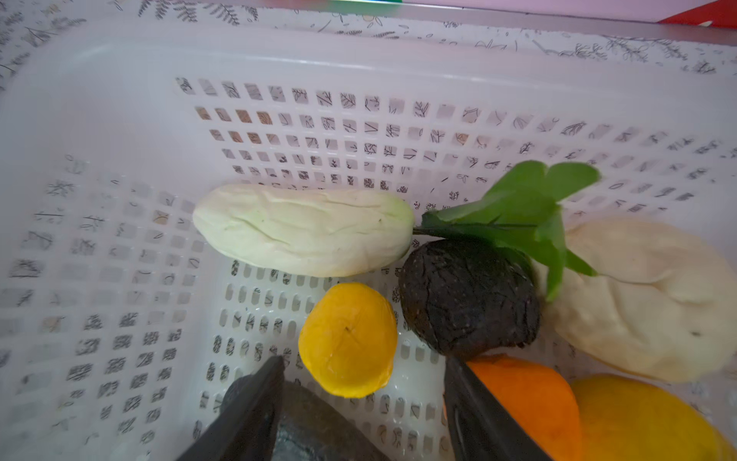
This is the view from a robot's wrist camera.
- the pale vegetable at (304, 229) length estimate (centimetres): 12.4
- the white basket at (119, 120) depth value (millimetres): 111
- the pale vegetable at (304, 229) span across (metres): 0.047
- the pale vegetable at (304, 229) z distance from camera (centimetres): 14.2
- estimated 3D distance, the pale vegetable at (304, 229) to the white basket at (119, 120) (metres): 0.090
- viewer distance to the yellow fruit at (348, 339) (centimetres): 12.6
